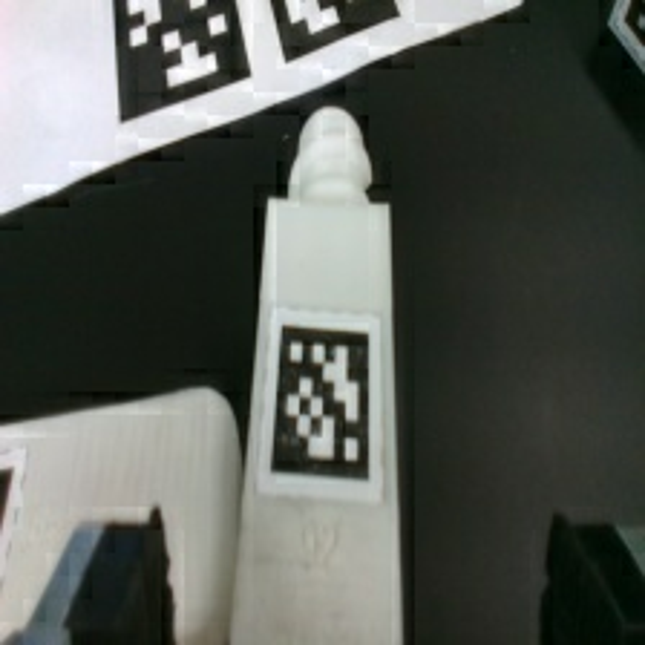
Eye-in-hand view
point (407, 156) distance from lens (millimeters): 158
real distance point (61, 217) to point (335, 171) (millimeters): 94
point (490, 525) camera depth (millimeters): 116
point (335, 171) range from camera (millimeters): 122
